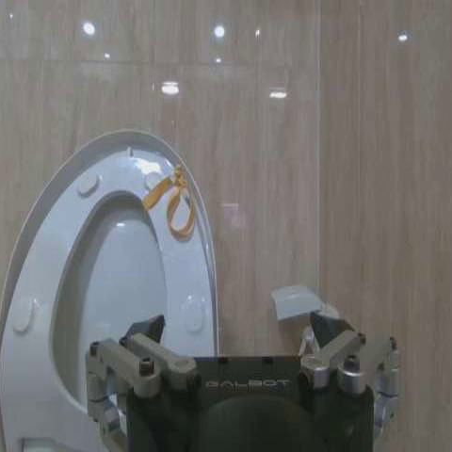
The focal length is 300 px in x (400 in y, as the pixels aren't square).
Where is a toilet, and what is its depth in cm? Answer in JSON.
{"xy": [102, 264], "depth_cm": 60.6}
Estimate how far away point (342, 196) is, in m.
0.70
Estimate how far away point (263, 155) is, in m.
0.87
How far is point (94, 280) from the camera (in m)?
0.60
